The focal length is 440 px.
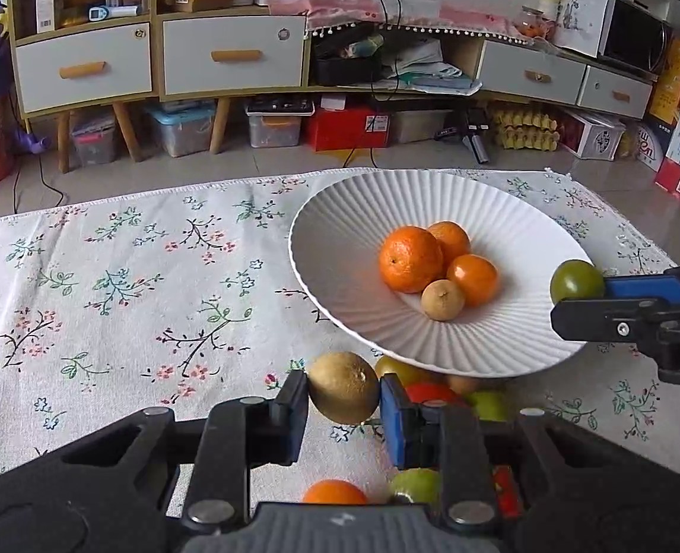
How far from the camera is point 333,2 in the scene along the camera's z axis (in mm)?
1000

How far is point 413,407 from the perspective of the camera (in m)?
0.109

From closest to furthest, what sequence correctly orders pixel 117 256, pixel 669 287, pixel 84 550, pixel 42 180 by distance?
pixel 84 550 < pixel 669 287 < pixel 117 256 < pixel 42 180

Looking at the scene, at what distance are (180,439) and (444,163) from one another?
128.6 cm

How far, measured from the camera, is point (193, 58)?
37.93 inches

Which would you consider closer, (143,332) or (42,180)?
(143,332)

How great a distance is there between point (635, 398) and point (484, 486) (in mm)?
246

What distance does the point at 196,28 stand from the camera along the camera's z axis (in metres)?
0.911

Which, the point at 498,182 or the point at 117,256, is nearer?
the point at 117,256

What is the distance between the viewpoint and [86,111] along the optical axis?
1.007m

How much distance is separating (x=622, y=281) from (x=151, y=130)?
1.258m

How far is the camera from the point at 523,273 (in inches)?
11.94

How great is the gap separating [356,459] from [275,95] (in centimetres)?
112.8

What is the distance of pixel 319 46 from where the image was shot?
1.043 meters

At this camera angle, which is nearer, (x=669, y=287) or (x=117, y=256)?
(x=669, y=287)

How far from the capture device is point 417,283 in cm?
27.5

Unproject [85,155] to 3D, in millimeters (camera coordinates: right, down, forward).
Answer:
(-707, -338, 1053)

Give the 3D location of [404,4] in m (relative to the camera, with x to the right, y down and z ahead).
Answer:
(0.178, -0.759, 1.059)

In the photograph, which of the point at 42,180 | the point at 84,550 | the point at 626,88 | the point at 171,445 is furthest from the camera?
the point at 626,88

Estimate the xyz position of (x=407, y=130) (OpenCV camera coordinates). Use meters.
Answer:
(0.211, -0.454, 1.321)

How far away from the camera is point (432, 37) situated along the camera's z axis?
1.193m

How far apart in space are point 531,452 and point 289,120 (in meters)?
1.219

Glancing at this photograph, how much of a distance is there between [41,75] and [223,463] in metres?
1.173
